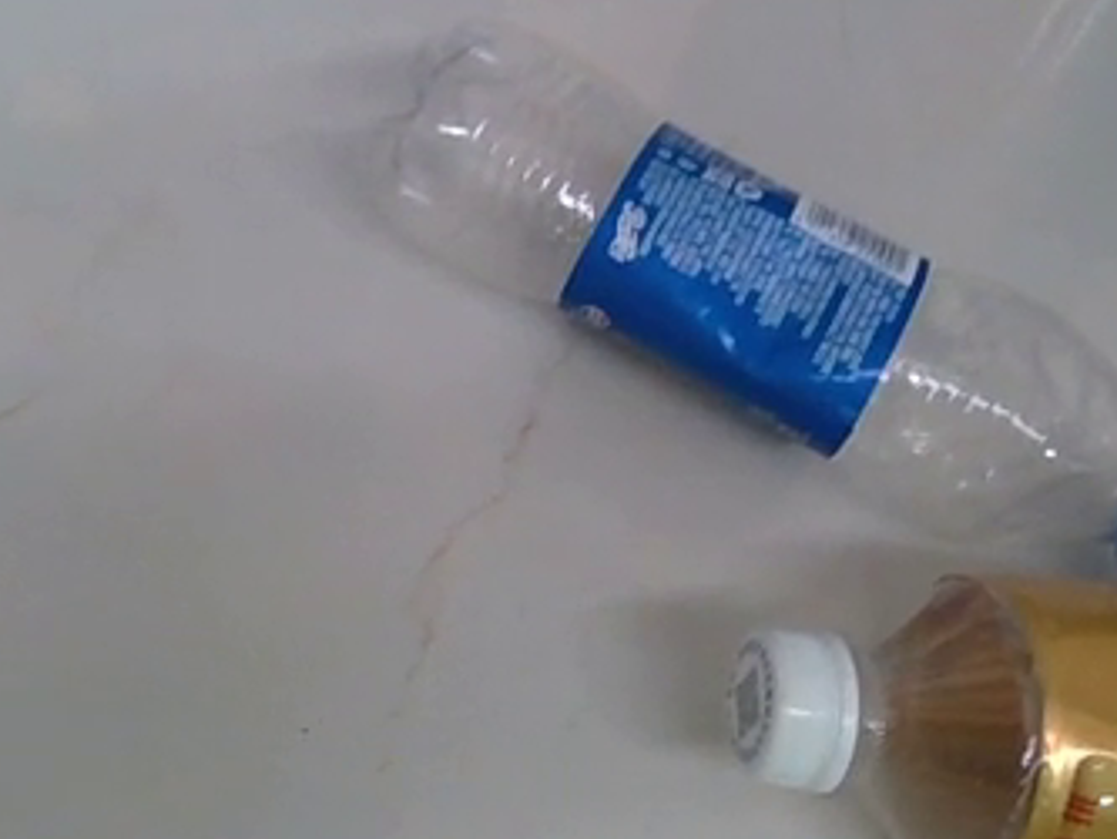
In pixel coordinates with the origin at the top-left and y increasing downward, which has the larger y value: the cap located at (800,693) or the blue-labelled bottle located at (964,407)?
the cap
If I push the blue-labelled bottle located at (964,407) from its left side, will it move away from the centre or toward the centre of the photo?
away from the centre
